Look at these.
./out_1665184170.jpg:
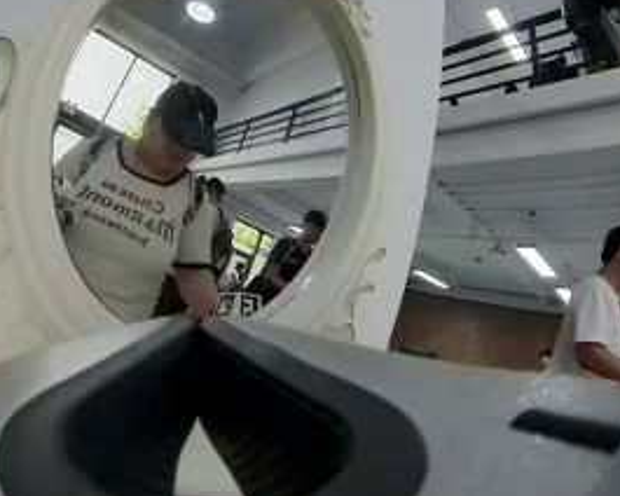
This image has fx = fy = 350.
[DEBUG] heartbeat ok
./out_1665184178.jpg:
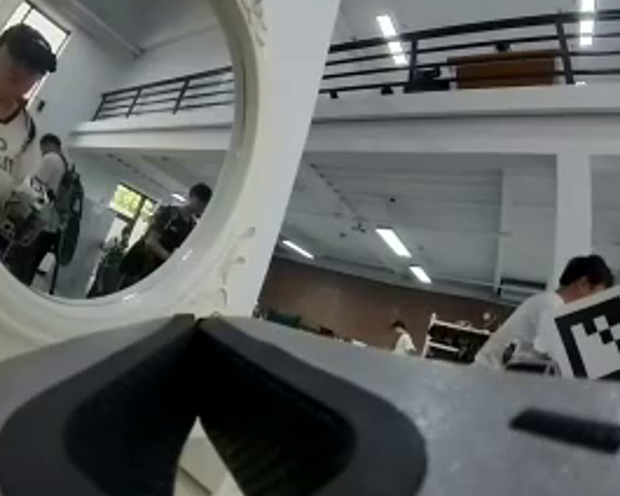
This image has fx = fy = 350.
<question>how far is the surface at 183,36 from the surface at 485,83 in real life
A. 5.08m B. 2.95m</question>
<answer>B.</answer>
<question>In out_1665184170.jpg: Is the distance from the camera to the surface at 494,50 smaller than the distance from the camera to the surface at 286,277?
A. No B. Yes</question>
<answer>A.</answer>
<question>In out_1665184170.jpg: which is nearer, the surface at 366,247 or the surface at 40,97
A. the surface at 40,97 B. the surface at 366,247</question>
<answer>A.</answer>
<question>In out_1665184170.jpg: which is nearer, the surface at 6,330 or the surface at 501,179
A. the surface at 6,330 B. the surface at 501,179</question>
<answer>A.</answer>
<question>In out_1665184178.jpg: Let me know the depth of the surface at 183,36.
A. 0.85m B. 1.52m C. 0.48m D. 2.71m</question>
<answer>C.</answer>
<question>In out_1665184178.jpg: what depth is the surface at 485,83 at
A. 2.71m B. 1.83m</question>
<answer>A.</answer>
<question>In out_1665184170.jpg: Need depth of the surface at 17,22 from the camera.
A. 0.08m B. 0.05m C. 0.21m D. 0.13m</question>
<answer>C.</answer>
